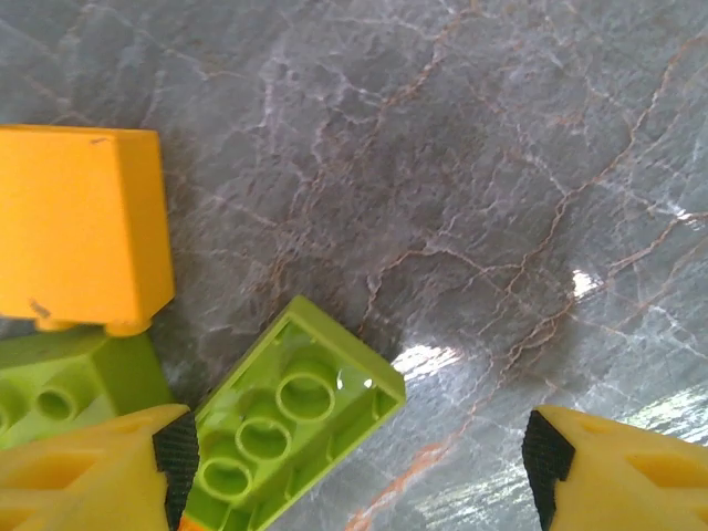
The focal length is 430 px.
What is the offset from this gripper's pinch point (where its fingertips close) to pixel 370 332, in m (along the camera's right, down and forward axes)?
(0.002, -0.019, 0.008)

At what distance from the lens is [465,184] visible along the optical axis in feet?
0.291

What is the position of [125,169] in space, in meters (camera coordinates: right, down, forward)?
(-0.043, -0.017, 0.080)

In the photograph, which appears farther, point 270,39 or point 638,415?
point 638,415

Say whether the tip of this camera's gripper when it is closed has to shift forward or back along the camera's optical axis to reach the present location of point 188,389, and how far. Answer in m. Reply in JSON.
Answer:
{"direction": "forward", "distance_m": 0.018}

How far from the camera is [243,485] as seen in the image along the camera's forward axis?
0.108m

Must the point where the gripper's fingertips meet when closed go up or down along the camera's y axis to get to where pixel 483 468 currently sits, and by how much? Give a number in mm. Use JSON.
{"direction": "down", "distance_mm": 19}

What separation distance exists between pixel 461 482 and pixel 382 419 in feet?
0.129

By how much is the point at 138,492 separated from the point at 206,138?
0.067 metres

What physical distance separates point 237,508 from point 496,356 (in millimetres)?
79

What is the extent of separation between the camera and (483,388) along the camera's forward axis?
0.343ft

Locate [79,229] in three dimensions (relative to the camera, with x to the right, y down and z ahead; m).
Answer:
(-0.053, -0.006, 0.082)

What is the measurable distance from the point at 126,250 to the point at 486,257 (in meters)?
0.073

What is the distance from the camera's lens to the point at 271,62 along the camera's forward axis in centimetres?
8.4

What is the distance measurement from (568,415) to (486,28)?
75 mm

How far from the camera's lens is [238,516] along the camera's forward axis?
114mm

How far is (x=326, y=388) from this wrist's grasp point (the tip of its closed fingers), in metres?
0.010

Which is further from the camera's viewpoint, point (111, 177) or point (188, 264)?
point (188, 264)

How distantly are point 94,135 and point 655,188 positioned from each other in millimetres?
107

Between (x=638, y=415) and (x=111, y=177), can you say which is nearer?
(x=111, y=177)

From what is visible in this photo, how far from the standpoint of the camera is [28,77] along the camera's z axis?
8.8 centimetres

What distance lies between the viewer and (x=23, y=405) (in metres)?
0.092

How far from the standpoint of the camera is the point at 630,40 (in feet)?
0.256

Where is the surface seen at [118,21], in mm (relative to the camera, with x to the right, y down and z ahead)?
(-47, -47, 83)

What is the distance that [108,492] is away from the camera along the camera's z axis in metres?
0.063
